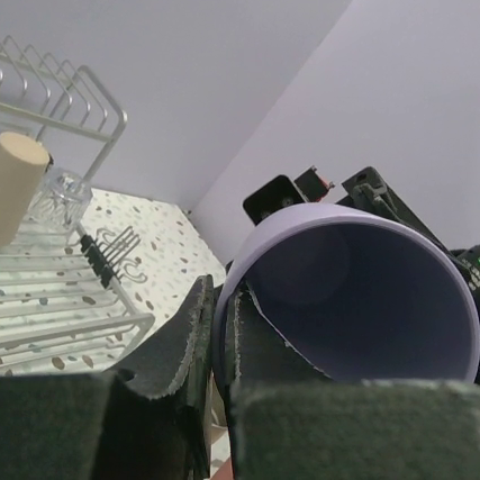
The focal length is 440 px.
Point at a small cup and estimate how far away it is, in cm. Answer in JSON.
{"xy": [60, 204], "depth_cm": 57.6}
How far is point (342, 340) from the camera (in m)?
0.169
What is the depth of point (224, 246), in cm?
109.5
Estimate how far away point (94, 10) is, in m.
0.670
